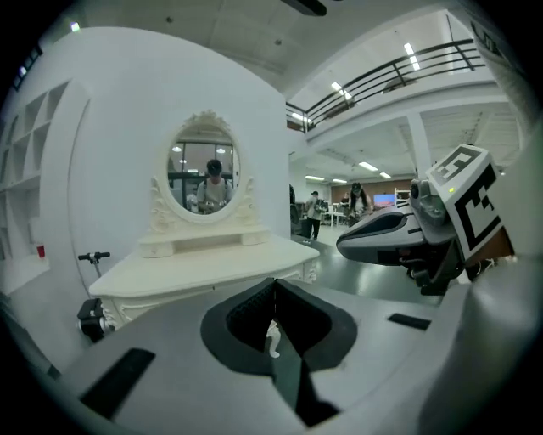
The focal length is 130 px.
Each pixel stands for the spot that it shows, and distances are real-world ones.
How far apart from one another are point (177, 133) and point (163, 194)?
37.2 centimetres

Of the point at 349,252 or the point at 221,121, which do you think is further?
the point at 221,121

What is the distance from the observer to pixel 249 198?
82.4 centimetres

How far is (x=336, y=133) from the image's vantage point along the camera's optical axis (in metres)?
2.364

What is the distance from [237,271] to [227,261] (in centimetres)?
10.4

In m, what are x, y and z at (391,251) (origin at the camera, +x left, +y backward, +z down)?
(-0.119, -0.100, 0.037)

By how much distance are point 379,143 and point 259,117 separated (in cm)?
324.1

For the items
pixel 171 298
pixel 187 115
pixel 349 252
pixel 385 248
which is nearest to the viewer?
pixel 385 248

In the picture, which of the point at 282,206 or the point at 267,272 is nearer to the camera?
the point at 267,272

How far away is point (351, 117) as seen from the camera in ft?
6.270

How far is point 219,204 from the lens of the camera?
76.9 centimetres

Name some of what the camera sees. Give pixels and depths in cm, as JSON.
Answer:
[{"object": "table", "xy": [204, 271], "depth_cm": 43.9}]

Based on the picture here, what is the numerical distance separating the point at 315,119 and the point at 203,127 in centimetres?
345.9

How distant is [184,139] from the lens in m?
0.619

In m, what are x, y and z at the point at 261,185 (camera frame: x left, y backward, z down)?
(0.087, -0.885, -0.212)

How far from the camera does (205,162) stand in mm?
711

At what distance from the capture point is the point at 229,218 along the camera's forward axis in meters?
0.769

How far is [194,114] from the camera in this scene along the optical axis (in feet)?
1.904
